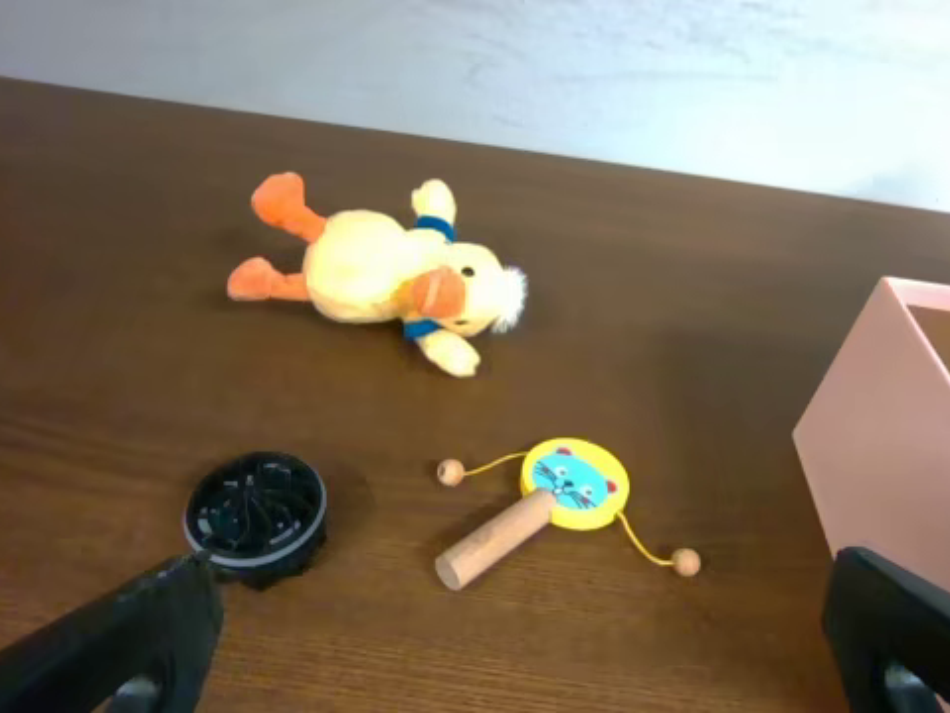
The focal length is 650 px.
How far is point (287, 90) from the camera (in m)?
0.58
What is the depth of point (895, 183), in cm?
59.5
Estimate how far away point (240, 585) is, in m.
0.24
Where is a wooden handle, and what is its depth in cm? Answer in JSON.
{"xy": [481, 547], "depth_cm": 25.1}
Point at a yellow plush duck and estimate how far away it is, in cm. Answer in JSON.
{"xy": [386, 274], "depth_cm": 33.7}
